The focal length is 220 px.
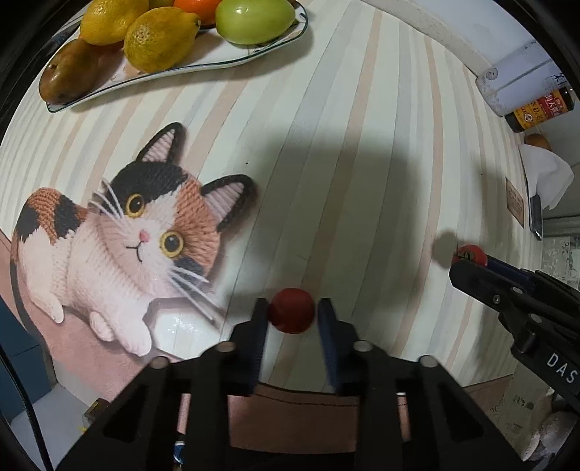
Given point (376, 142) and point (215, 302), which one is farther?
point (376, 142)

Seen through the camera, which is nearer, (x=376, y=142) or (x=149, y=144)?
(x=149, y=144)

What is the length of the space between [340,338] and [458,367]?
193 mm

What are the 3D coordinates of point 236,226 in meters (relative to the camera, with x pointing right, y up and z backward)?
(-0.033, 0.012, -0.129)

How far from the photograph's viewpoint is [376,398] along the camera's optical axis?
0.05m

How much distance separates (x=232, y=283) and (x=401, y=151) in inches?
6.21

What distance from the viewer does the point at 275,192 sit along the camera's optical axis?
133 mm

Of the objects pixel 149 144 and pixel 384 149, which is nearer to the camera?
pixel 149 144

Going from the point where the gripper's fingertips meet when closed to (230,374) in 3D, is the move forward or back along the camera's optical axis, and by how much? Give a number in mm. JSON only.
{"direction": "back", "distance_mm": 62}

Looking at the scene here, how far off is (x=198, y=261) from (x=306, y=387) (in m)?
0.11

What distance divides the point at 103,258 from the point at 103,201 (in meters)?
0.04

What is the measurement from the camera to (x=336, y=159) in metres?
0.14

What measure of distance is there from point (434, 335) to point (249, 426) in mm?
167

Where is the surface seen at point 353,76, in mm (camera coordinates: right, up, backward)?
(54, 147, -146)

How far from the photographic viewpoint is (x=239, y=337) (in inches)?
3.43

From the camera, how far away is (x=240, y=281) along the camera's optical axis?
0.13 metres

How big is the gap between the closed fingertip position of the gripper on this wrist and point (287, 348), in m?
0.03

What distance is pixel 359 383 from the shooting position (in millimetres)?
66

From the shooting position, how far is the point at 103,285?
112 mm

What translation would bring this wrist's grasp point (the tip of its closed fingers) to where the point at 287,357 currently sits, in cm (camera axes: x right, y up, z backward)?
(-0.2, -3.7, -0.1)

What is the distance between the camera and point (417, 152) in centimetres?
15.3

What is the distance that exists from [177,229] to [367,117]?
0.520 ft

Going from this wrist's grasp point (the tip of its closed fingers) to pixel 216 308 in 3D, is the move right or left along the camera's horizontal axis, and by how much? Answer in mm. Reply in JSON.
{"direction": "left", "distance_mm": 45}

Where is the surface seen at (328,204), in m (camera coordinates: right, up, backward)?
(0.024, 0.027, -0.138)

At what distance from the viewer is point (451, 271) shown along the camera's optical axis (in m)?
0.11
